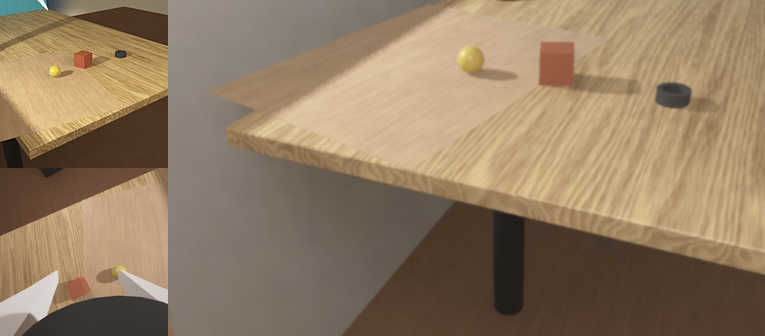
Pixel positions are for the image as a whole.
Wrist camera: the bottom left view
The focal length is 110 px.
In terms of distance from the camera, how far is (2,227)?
1.988 m

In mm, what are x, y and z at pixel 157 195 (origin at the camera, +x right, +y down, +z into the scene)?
(234, -178, 360)

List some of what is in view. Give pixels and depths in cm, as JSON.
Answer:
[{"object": "ball", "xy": [116, 271], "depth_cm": 32.1}, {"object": "cube", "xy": [78, 288], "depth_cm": 33.8}]

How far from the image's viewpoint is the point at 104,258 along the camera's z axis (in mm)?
379

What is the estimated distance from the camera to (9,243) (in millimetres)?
534

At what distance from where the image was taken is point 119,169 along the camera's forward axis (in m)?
1.453

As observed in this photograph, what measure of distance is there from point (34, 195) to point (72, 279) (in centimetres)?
197.6

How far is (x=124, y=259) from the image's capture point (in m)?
0.358

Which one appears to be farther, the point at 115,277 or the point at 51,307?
the point at 51,307

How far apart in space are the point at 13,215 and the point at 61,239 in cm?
198.4

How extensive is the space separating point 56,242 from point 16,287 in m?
0.264

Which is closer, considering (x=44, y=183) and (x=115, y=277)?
(x=115, y=277)

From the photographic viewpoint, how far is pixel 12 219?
76.17 inches

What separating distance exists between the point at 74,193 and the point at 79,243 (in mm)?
1449

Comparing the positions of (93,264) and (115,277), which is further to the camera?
(93,264)

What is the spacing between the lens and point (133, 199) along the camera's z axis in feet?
1.254

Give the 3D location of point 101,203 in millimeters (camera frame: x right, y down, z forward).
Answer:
(67, -181, 416)

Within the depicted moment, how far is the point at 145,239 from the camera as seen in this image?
1.147 feet
